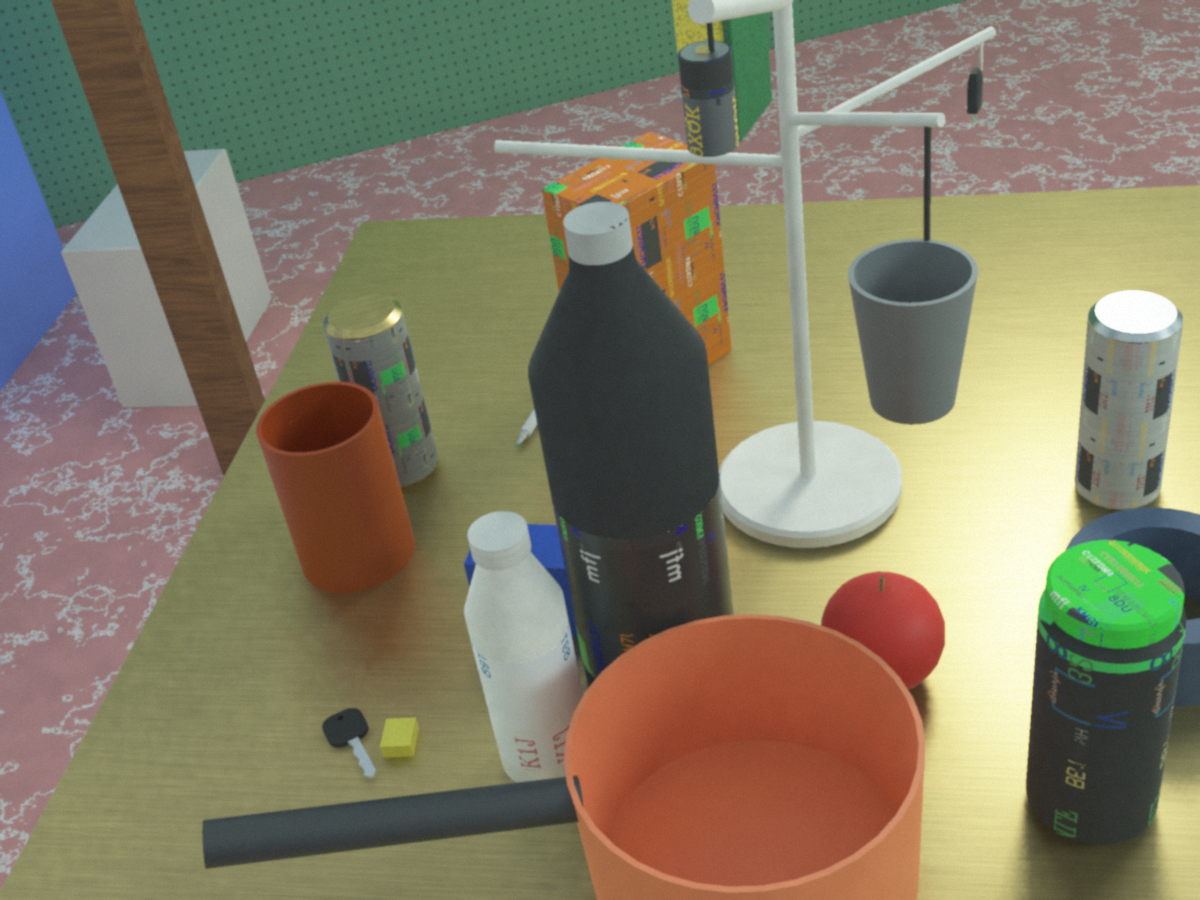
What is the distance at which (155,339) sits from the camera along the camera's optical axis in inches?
108.00

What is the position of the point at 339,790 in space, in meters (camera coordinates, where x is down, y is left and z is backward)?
(0.192, 0.147, -0.833)

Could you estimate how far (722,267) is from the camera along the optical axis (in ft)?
3.553

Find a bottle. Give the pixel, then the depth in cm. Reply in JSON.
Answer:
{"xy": [521, 648], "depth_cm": 75.0}

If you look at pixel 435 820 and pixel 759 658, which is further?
pixel 759 658

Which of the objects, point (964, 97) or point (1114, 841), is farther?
point (964, 97)

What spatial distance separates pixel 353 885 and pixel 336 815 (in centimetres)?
12.7

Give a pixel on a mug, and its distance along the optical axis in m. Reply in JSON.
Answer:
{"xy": [337, 485], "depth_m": 0.913}

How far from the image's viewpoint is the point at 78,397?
2.915 meters

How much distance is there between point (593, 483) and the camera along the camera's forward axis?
0.717 meters

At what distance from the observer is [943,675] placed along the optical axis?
843 mm

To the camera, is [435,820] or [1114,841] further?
[1114,841]

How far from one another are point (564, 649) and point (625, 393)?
0.158 meters

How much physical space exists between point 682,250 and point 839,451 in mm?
183

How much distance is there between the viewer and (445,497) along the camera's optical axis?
3.385 feet

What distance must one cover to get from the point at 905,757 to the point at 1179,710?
17.8 cm

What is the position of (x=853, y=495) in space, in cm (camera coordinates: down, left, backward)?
(2.9, -16.4, -95.6)

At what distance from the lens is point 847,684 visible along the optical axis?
0.761 metres

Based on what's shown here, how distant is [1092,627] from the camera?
2.144 feet
